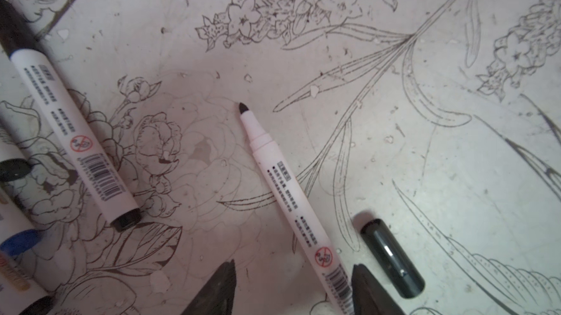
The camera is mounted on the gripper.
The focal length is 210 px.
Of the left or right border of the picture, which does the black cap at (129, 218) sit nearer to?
left

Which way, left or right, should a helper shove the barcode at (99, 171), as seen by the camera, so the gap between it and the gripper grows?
left

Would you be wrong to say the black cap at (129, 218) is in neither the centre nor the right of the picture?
no

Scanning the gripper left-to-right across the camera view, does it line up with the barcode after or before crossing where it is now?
before

